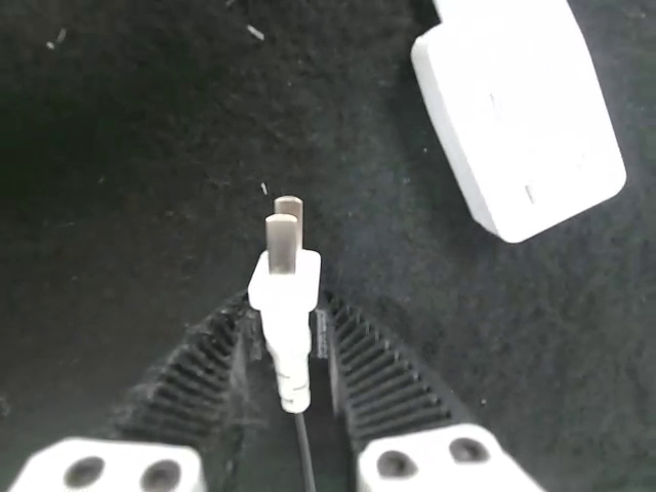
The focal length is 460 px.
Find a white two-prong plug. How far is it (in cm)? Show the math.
Position in the image: (283, 287)
Opposite edges: (250, 302), (314, 307)
Size in the image = sqrt((314 - 250)^2 + (307 - 302)^2) = 64 px
Actual size: about 1.5 cm
Depth = focal length * actual size / size in the image = 460 * 1.5 / 64 = 10.8 cm
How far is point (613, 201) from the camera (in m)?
0.12
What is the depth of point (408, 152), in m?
0.11
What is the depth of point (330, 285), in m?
0.12
